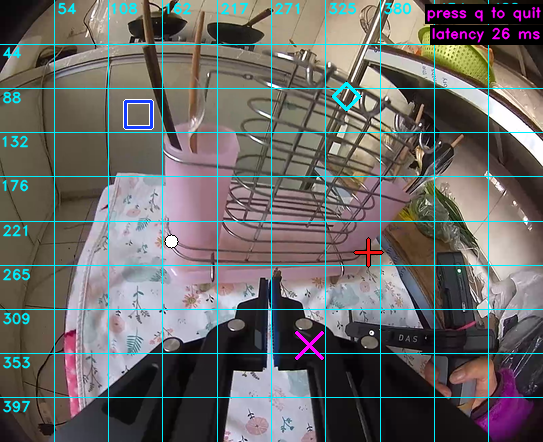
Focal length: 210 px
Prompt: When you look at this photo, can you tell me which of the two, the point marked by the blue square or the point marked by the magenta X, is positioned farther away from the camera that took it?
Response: the point marked by the blue square

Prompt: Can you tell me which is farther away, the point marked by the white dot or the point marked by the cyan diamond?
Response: the point marked by the cyan diamond

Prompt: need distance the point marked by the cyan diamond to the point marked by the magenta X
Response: ~63.3 centimetres

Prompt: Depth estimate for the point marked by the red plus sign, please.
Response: ~36.2 centimetres

